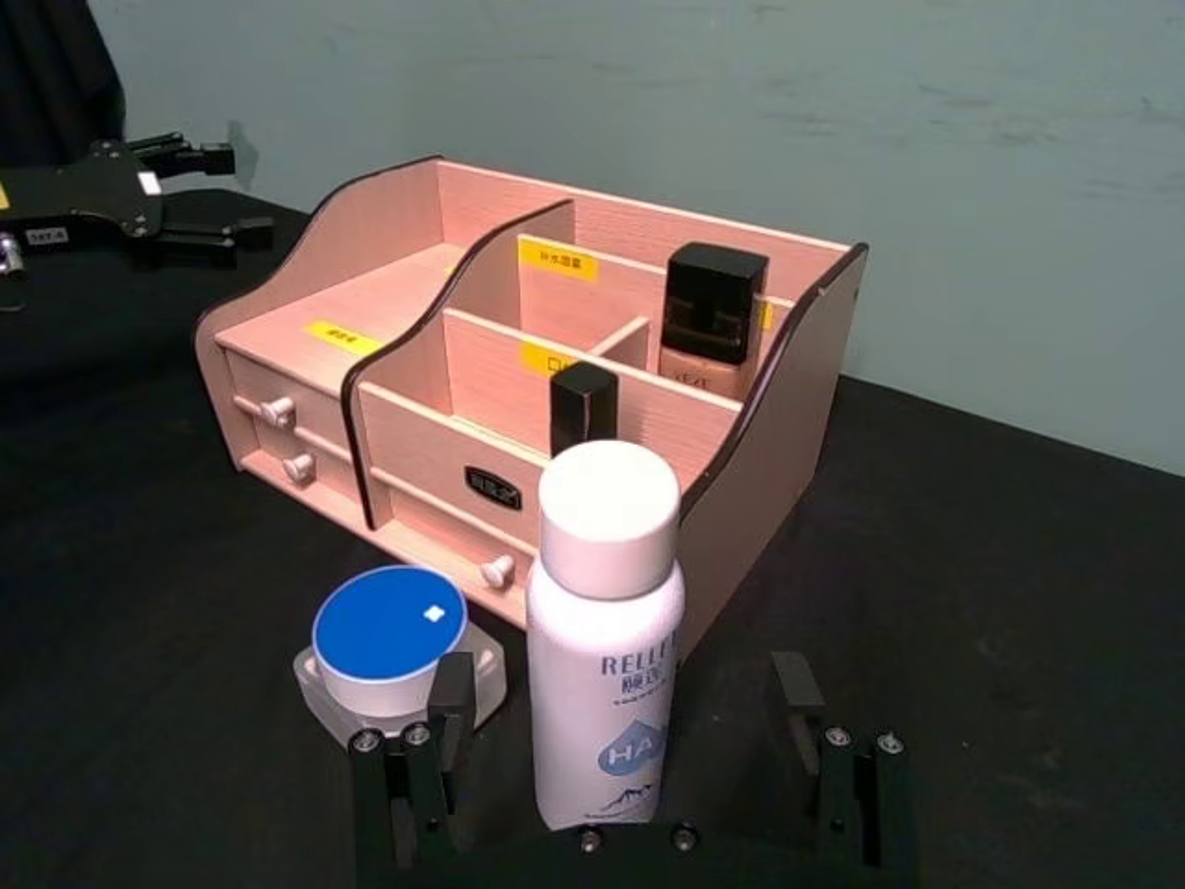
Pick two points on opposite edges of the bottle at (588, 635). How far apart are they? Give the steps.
Physical span ≈ 3.9 cm
Opposite edges: (528, 635), (674, 635)
Span in pixels = 674 - 528 = 146 px
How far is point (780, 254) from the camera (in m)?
0.36
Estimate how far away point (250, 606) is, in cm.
33.2
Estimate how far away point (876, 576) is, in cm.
35.1
